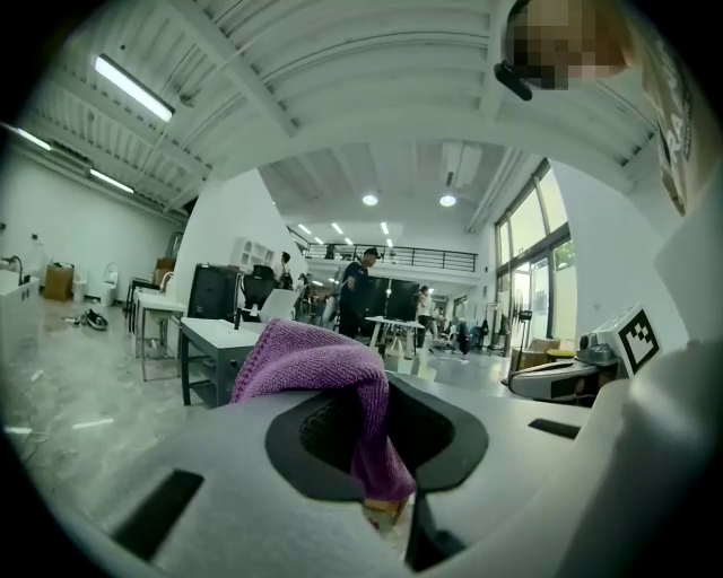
Question: How much extra depth does point (350, 219) have over point (311, 160)? Give it in cm. Return JSON.
Answer: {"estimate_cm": 196}

Question: When you look at this picture and think about how far things are from the camera, which would you say is nearer, point (508, 227) or point (490, 222)? Return JSON.
Answer: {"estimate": "point (508, 227)"}

Question: Can you estimate how far point (350, 219) is from point (428, 207)? Give it in cm. Return JSON.
Answer: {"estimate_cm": 355}

Question: Please tell me the depth of point (296, 287) as seen from the camera. Give it in cm. Return JSON.
Answer: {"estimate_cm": 467}

